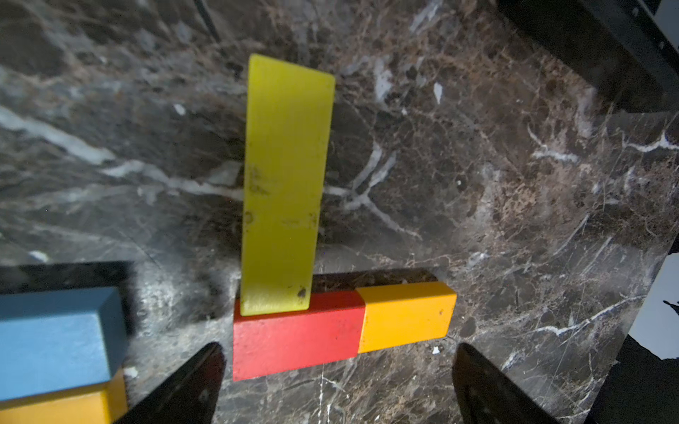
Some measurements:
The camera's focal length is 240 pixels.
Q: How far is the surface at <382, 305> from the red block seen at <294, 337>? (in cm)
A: 4.7 centimeters
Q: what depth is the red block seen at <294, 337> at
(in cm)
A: 11.1 centimeters
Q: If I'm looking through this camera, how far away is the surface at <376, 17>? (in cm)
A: 9.8 centimeters
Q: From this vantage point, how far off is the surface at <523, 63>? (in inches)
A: 5.1 inches
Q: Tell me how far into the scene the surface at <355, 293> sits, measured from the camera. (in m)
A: 0.128 meters
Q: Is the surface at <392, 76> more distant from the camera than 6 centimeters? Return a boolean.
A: true
